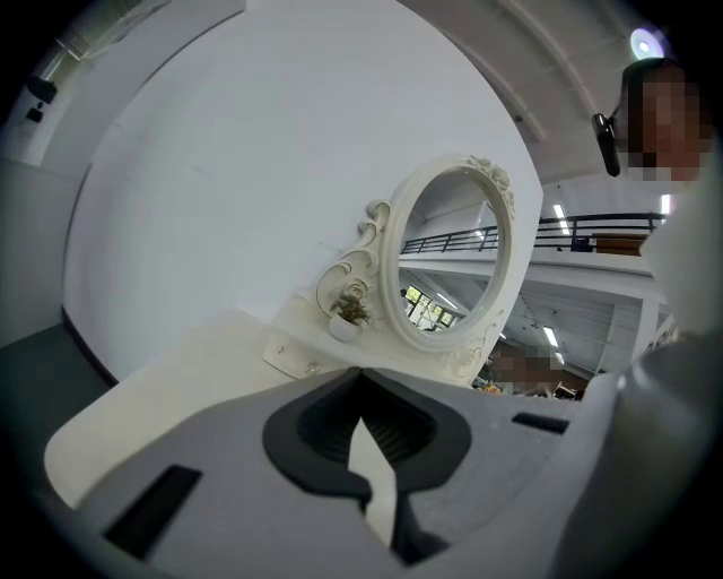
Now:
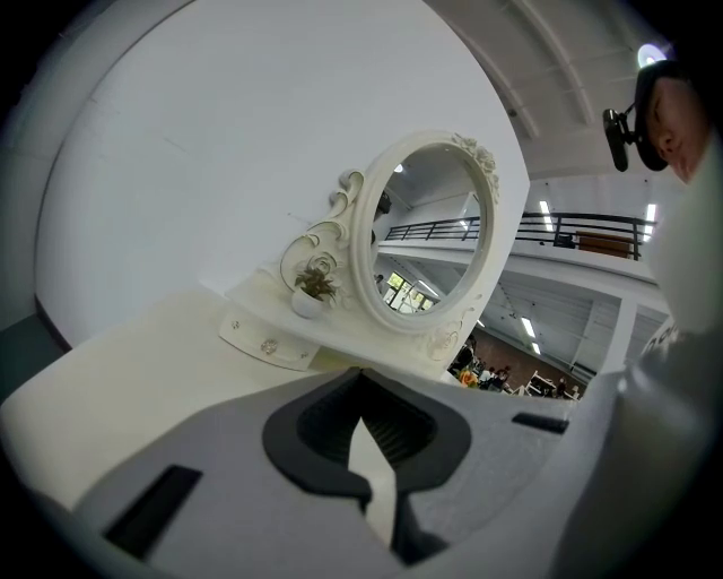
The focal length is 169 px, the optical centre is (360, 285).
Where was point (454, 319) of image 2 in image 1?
[477, 335]
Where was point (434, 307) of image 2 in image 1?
[457, 323]
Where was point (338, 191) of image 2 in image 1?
[367, 222]
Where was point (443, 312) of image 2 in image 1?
[467, 329]
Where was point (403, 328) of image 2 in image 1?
[430, 347]
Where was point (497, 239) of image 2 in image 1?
[515, 254]
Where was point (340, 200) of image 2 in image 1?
[369, 230]
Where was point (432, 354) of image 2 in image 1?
[456, 371]
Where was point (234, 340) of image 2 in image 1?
[277, 364]
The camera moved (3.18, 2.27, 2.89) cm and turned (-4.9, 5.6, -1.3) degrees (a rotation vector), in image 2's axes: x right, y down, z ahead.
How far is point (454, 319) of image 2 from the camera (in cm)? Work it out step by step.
Match in image 1: (477, 335)
Lens distortion: too large to triangulate
Depth by eye ~ 56.1 cm
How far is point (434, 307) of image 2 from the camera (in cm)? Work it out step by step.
Match in image 1: (457, 323)
Lens distortion: too large to triangulate
Depth by eye ~ 55.9 cm
